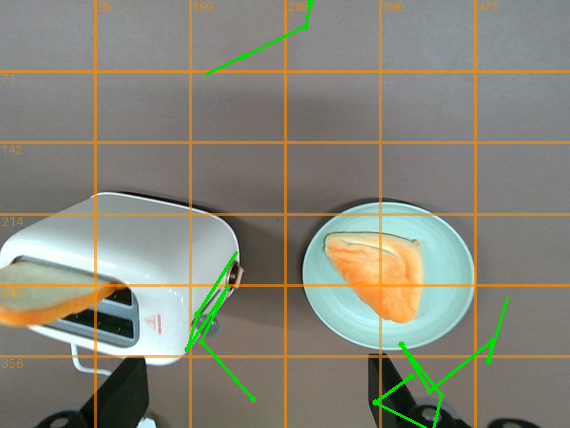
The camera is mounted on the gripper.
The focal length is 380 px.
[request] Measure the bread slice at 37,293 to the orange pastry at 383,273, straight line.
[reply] approx 34.3 cm
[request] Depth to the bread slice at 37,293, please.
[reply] About 33.2 cm.
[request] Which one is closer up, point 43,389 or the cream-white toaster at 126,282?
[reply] It's the cream-white toaster at 126,282.
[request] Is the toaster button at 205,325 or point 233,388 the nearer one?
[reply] It looks like the toaster button at 205,325 is nearer.
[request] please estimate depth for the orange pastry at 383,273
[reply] It's about 41.9 cm away.
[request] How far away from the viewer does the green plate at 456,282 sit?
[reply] Roughly 44.1 cm.
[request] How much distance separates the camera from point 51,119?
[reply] Around 50.5 cm.
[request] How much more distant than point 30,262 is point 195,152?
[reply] Point 195,152 is 8.9 cm farther back.
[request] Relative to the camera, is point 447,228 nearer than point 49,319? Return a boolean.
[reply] False
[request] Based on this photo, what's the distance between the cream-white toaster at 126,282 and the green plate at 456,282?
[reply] Around 36.6 cm, point to point.
